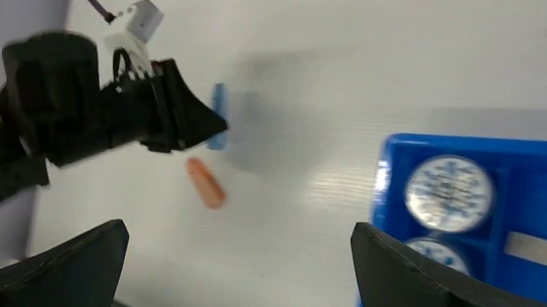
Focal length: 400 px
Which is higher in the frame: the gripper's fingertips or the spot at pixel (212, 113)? the spot at pixel (212, 113)
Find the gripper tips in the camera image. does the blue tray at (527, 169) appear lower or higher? higher
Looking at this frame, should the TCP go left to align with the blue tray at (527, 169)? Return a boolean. false
